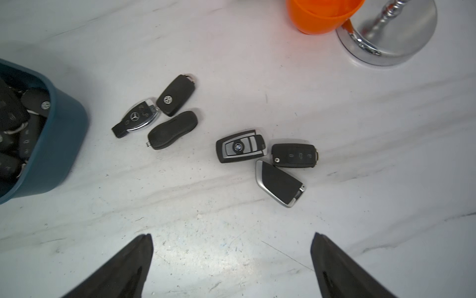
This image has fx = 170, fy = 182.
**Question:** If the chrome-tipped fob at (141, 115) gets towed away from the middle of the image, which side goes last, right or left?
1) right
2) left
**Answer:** 1) right

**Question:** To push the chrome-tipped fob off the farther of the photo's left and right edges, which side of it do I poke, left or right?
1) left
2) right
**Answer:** 1) left

